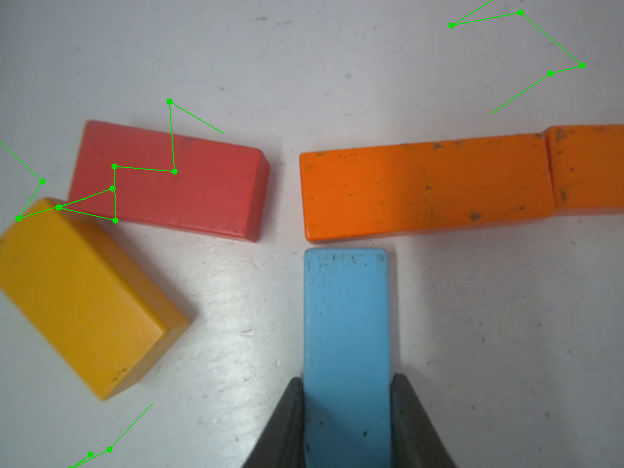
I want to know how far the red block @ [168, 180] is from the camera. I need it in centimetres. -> 9.4 cm.
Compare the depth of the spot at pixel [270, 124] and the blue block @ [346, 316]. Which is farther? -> The spot at pixel [270, 124].
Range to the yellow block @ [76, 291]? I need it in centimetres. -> 9.0 cm.
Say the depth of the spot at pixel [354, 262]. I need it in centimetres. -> 8.6 cm.
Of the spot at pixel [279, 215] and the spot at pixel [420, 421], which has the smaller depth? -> The spot at pixel [420, 421].
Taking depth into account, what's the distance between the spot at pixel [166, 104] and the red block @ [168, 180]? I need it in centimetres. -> 3.7 cm.
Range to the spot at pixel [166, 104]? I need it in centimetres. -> 11.1 cm.
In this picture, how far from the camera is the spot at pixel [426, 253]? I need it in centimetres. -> 10.1 cm.
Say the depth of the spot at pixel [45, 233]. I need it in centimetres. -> 9.3 cm.
